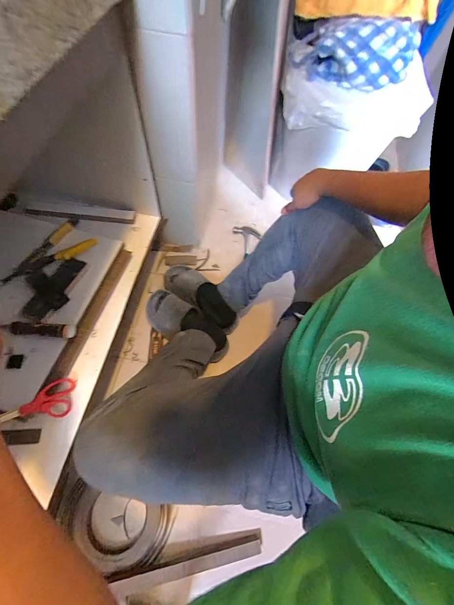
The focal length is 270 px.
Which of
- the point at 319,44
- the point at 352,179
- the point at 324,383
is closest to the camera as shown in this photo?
the point at 324,383

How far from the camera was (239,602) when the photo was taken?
0.15 metres

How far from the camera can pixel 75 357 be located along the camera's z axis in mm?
638

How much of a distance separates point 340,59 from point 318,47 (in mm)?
89

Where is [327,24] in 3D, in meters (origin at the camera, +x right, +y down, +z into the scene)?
(0.258, -0.714, 0.700)

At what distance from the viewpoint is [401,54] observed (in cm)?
63.2

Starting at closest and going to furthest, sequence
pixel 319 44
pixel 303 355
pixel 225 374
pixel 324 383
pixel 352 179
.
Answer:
pixel 324 383, pixel 303 355, pixel 225 374, pixel 352 179, pixel 319 44

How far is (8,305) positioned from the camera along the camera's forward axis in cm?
66.4

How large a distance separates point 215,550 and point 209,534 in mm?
33

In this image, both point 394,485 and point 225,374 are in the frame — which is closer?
point 394,485

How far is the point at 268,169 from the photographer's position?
107.1 centimetres

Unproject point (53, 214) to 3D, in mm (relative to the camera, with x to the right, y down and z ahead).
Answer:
(-541, -276, 850)

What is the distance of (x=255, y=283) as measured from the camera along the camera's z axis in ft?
2.49

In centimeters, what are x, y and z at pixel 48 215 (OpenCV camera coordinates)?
(-56.0, -27.3, 85.5)

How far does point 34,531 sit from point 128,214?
815 millimetres

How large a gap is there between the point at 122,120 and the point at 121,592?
104.1 cm

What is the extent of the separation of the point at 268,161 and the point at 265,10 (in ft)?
1.32

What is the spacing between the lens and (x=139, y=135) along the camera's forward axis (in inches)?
29.88

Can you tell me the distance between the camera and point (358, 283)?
0.31 m

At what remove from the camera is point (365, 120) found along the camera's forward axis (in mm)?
814

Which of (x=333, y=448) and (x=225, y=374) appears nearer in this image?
(x=333, y=448)

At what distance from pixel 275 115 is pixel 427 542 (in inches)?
41.58

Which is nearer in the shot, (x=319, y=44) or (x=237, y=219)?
(x=319, y=44)
